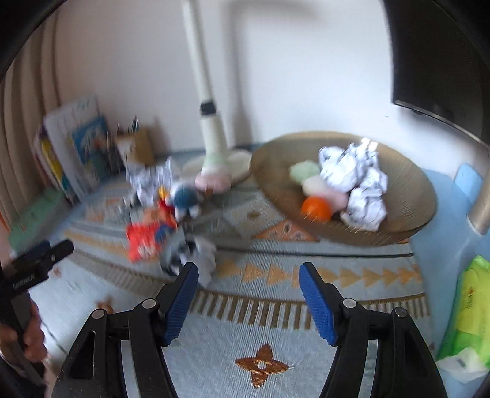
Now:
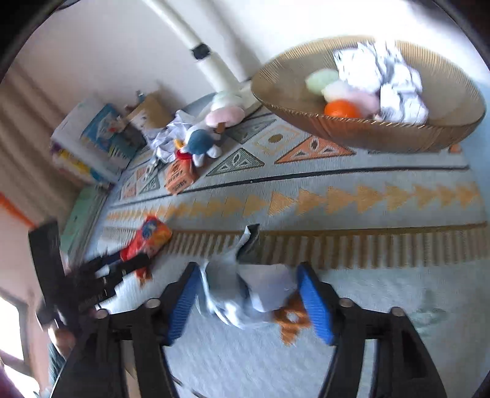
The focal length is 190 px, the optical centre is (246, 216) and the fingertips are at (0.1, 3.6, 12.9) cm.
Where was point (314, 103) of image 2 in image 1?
[293, 191]
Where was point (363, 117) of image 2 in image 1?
[332, 214]
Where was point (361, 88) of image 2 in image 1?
[336, 188]
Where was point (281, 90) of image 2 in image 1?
[270, 172]
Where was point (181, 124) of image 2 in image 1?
[169, 173]
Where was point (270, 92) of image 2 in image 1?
[262, 173]
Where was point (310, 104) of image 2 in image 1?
[289, 191]
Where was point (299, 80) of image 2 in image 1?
[286, 165]
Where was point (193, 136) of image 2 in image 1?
[181, 192]
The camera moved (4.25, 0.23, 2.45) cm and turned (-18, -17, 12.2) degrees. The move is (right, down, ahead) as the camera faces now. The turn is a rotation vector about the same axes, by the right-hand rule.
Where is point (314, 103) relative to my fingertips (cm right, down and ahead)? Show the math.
Same point in image 1: (293, 191)
Lens distortion: too large to triangulate
Depth by eye ≈ 20.3 cm
Right of the camera ≈ 8.8 cm
Down from the camera ≈ -14.6 cm
From the fingertips = (right, down, depth) − fingertips = (8.8, -14.6, 20.3) − (0.1, 3.6, 12.9) = (8.7, -18.2, 7.4) cm
Between the fingers? no
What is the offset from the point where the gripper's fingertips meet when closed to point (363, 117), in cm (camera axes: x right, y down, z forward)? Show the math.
Same point in image 1: (332, 214)
Lens distortion: too large to triangulate
Depth by eye ≈ 14.1 cm
Right of the camera ≈ 11.4 cm
Down from the camera ≈ -9.7 cm
From the fingertips = (right, down, depth) − fingertips = (11.4, -9.7, 14.1) − (0.1, 3.6, 12.9) = (11.3, -13.3, 1.2) cm
Between the fingers? no
